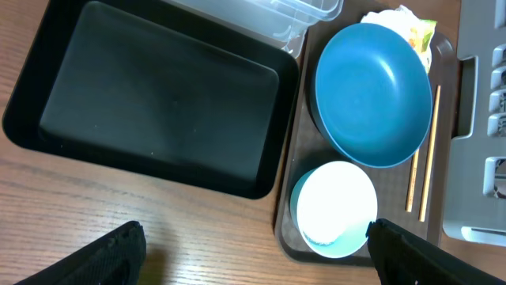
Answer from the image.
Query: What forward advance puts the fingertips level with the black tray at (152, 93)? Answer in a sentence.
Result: Projected onto the approach axis, the distance from the fingertips to the black tray at (152, 93) comes to 227 mm.
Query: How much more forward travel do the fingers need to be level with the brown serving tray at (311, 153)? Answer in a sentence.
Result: Measured along the approach axis, the fingertips are short of the brown serving tray at (311, 153) by 252 mm.
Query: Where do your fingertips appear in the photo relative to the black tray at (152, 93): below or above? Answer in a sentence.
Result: In the photo, the fingertips are below the black tray at (152, 93).
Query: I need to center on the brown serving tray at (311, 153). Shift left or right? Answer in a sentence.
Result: The side of the gripper that the brown serving tray at (311, 153) is on is the right.
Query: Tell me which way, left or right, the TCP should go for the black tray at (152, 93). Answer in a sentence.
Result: The black tray at (152, 93) is positioned to the gripper's left.
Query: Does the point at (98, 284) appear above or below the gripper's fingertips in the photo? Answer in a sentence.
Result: In the photo, the point at (98, 284) is below the gripper's fingertips.
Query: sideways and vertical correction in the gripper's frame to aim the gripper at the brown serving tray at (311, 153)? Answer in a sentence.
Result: To line the gripper up with the brown serving tray at (311, 153) in its own frame, it should move 81 mm right and 102 mm down.
